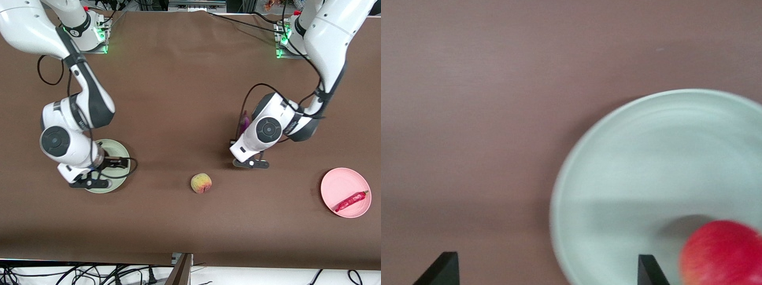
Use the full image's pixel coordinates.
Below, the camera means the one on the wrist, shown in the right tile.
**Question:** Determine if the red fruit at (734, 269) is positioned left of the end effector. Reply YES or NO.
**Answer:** NO

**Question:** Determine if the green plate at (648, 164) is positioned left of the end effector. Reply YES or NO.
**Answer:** NO

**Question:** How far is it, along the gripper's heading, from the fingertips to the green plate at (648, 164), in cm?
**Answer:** approximately 11.5 cm

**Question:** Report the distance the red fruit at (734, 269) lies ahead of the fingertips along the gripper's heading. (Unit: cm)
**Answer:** approximately 5.4 cm

